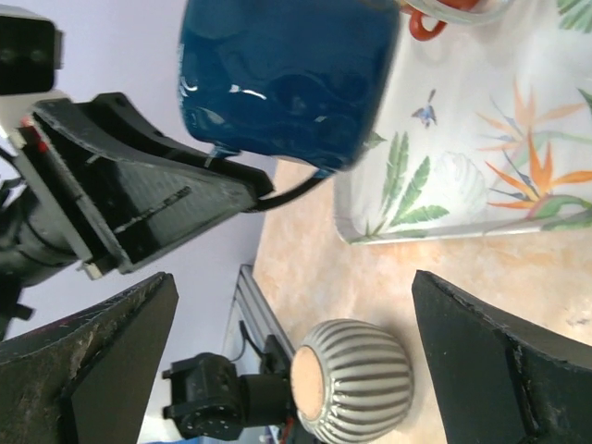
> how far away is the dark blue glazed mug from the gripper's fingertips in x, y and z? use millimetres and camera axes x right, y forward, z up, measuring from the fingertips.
(-3, 6, 84)
